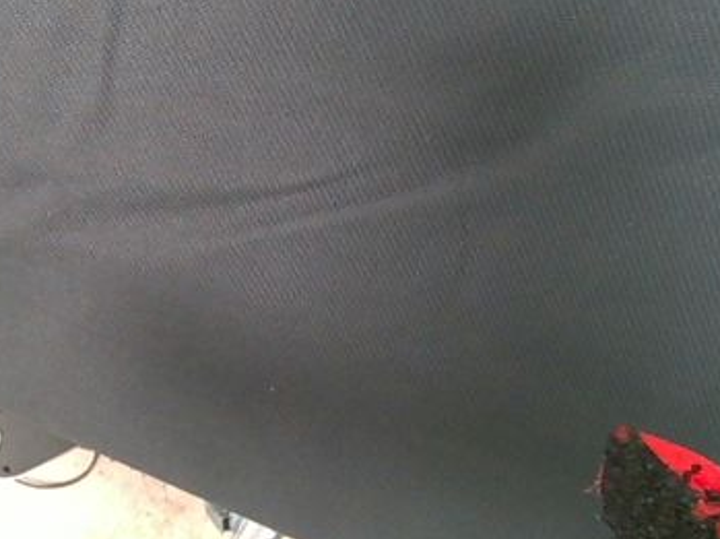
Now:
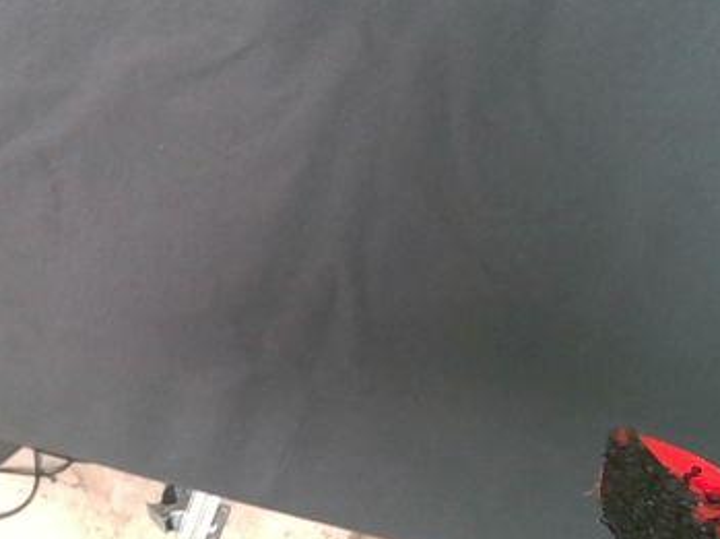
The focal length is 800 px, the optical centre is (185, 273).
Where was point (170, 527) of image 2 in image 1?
[225, 527]
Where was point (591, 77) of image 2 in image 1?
out of view
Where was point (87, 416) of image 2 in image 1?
[390, 525]
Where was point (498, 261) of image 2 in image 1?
out of view
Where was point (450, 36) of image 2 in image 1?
out of view
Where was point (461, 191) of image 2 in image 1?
out of view
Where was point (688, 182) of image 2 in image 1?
out of view
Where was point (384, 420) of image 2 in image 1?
out of view
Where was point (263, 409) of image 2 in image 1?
out of view
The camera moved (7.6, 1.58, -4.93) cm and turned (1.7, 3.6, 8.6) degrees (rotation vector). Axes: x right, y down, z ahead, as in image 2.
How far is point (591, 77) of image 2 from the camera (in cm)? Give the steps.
Same point in image 1: out of view, so can't triangulate
Depth by eye ≈ 19.2 cm
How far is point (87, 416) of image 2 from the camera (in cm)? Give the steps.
Same point in image 1: (390, 525)
Lens distortion: small
Without the rotation = (390, 525) rotated by (-1.7, -3.6, -8.6) degrees = (376, 517)
Shift in x = 376 - 87 = 289 px
Pixels from centre = 376 - 185 = 191 px
Depth = (focal length × move right - pixels from centre × move ahead) / shift = (800 × 7.6 - 191 × (-4.93)) / 289 = (6080 - (-941.63)) / 289 = 7021.63 / 289 = 24.3 cm
